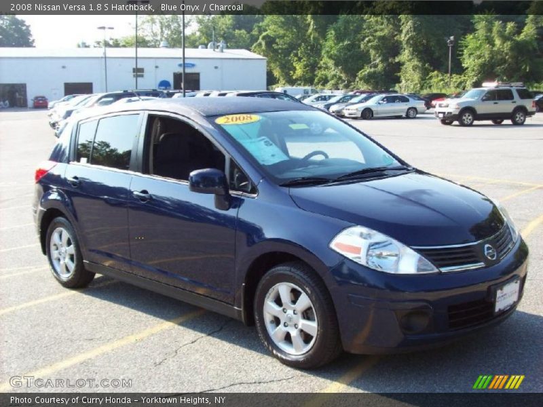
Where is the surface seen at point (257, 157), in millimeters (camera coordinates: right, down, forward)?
(-97, -318, 4355)

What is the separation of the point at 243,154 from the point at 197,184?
406mm

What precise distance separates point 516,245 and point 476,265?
0.66m

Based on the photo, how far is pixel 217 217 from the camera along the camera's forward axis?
167 inches

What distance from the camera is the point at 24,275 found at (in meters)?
6.29

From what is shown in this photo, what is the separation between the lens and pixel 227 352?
4.25 m

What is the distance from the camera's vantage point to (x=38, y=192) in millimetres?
5984

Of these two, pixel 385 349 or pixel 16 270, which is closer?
pixel 385 349

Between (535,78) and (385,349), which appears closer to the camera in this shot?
(385,349)

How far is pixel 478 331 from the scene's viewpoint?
12.1 feet

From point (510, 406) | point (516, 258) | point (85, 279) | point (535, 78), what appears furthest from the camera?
point (535, 78)

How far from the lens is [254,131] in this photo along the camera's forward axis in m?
4.65

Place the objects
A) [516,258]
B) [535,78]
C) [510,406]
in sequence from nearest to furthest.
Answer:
[510,406] → [516,258] → [535,78]

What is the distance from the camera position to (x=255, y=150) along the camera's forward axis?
4.42 meters

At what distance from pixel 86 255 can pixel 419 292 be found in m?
3.11

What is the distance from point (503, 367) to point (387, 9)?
7566 cm

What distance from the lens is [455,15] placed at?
72812 mm

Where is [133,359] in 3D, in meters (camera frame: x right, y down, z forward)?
(-0.92, 1.04, 4.17)

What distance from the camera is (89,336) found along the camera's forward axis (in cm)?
462

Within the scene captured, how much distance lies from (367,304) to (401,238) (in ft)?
1.41

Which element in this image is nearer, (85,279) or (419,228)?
(419,228)

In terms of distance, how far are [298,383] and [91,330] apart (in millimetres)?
1827

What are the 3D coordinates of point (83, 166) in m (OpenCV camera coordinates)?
(-1.66, -0.33, 5.55)
